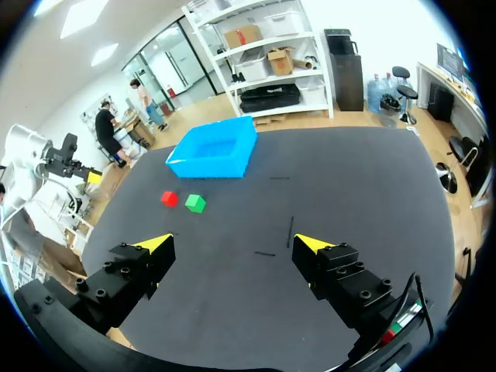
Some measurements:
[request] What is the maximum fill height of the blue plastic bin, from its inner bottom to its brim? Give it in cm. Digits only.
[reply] 7
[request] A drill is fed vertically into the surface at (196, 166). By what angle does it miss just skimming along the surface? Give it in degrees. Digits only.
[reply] 3
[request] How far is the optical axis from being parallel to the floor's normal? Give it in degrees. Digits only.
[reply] 43
